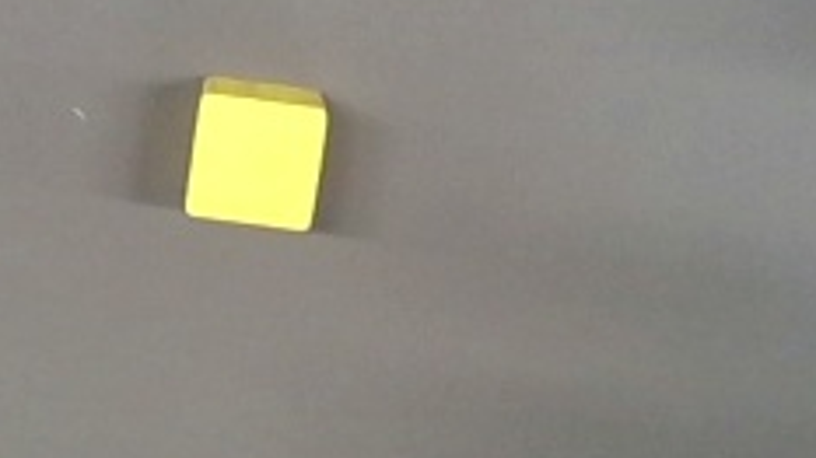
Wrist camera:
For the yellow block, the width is fifty millimetres.
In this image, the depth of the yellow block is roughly five hundred twenty-four millimetres.
